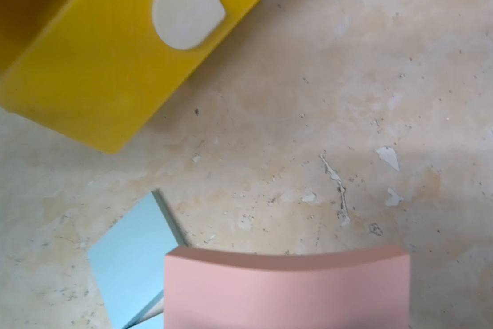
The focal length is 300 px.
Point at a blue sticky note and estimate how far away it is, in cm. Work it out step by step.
Pixel: (127, 255)
Edge pixels: (102, 295), (176, 225)
Apparent size = sqrt((176 - 102)^2 + (295 - 225)^2) = 102 px
Real size: about 8.1 cm
Distance from the camera = focal length * real size / apparent size = 300 * 8.1 / 102 = 23.8 cm
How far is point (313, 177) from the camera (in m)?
0.224
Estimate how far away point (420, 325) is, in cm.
17.7
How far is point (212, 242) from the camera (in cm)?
23.6
